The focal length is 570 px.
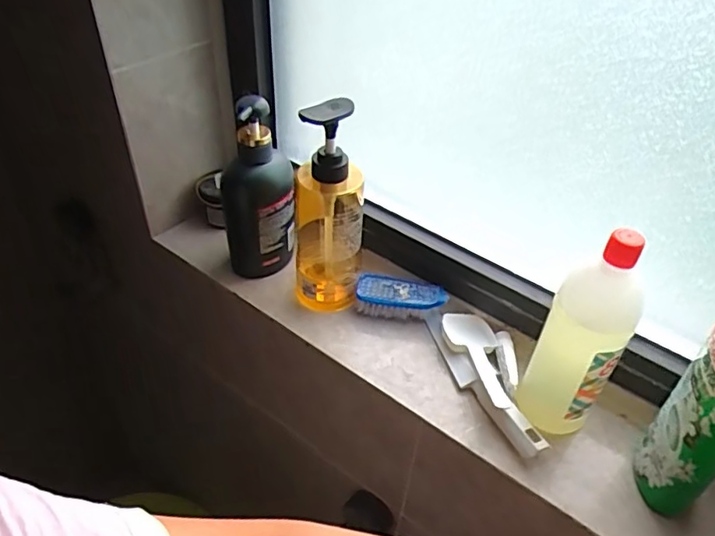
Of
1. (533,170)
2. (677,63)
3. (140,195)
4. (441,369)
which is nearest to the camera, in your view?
(677,63)

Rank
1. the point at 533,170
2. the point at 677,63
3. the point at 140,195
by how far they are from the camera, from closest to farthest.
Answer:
the point at 677,63, the point at 533,170, the point at 140,195

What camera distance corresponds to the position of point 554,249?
21.37 inches

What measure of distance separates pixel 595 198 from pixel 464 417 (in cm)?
22.4

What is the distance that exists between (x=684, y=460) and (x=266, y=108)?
1.515 feet

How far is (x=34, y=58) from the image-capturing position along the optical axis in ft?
2.098

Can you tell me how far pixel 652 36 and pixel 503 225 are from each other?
243 mm

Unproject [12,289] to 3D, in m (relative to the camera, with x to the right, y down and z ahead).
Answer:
(-0.520, 0.032, 0.863)

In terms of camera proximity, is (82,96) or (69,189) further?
(69,189)

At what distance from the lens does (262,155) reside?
57.1cm

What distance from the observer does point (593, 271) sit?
0.421 m

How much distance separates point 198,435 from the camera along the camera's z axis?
86.3 cm

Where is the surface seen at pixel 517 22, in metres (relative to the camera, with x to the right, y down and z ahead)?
(0.124, -0.190, 0.444)

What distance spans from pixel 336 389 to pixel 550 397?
215 millimetres

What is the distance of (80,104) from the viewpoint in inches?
24.91

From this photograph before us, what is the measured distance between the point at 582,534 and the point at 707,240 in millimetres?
252

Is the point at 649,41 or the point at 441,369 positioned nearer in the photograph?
the point at 649,41

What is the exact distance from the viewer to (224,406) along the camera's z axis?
0.808m

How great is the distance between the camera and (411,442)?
0.560m

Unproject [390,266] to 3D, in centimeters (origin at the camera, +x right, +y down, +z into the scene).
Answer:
(3.7, -0.1, 63.4)

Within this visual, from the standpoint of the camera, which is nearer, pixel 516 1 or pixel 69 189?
pixel 516 1

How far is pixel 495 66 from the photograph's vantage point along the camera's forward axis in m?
0.482

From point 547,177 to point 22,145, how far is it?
66.2 cm
